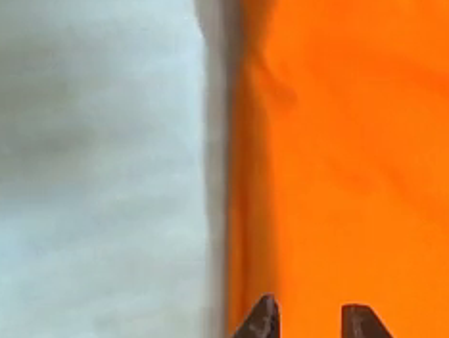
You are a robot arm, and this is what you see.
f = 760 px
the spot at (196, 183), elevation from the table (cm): 0
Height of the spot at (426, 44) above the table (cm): 2
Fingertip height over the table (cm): 7
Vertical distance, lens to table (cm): 18
